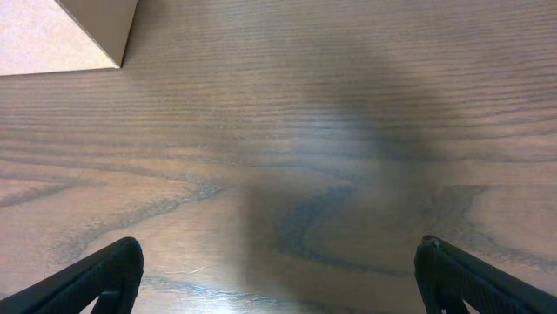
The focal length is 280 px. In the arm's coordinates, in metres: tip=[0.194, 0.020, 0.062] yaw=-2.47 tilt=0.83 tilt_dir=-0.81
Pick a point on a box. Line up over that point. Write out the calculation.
Box: at (63, 35)
Going straight down, the gripper lands at: (289, 266)
Offset right in the picture ≈ -0.155 m
Offset up in the picture ≈ 0.149 m
Picture right, in the arm's axes = (cos(yaw), sin(yaw)) = (cos(-2.47), sin(-2.47)) = (-0.783, -0.622)
Picture up, in the arm's axes = (-sin(yaw), cos(yaw)) = (0.622, -0.783)
Move = offset right × picture right + offset up × picture up = -0.155 × (-0.783, -0.622) + 0.149 × (0.622, -0.783) = (0.214, -0.020) m
New position = tip + move = (0.194, 0.020) + (0.214, -0.020) = (0.408, 0.000) m
Length of the move = √(0.214² + (-0.020)²) = 0.215 m
Already lined up (within 0.02 m)? 0.215 ≥ 0.02, so no
